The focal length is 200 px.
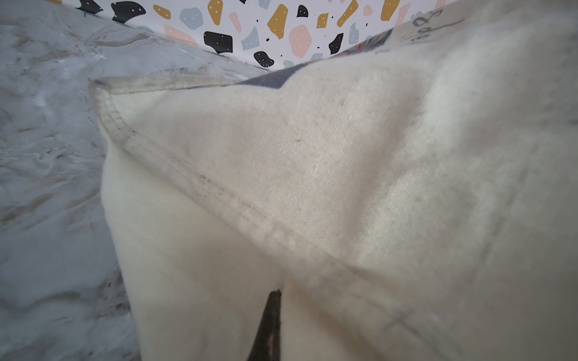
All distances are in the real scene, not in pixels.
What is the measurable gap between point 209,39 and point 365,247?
480 millimetres

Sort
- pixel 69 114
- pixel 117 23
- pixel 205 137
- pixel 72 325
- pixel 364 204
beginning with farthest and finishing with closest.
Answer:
pixel 117 23 > pixel 69 114 > pixel 72 325 > pixel 205 137 > pixel 364 204

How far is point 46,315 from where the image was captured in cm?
14.0

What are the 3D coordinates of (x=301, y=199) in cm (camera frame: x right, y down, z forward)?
(0.6, 0.4, 7.9)

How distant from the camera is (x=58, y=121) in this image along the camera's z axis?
20.6 cm

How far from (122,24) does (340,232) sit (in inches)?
18.93

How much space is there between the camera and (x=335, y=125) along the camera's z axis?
81mm

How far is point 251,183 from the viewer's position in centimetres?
8.9

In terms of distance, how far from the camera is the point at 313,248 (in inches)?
2.84

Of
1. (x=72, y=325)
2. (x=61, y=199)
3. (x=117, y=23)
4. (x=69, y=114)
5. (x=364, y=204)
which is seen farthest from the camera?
(x=117, y=23)

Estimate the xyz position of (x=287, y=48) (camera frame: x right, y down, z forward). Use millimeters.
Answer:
(4, -296, 456)

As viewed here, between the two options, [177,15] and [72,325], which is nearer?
[72,325]

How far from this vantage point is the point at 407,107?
7.1 cm

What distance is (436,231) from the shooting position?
5.8 cm

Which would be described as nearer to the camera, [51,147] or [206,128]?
[206,128]

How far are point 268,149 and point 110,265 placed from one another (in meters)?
0.175

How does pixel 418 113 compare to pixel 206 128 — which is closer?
pixel 418 113

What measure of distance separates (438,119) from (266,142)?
0.064m

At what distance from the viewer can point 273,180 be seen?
8.5 cm

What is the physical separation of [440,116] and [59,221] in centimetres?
26.3

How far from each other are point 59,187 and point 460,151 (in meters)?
0.279

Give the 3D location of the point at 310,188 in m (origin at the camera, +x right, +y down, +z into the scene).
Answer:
(0.010, 0.000, 0.079)

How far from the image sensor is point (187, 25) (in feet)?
1.222
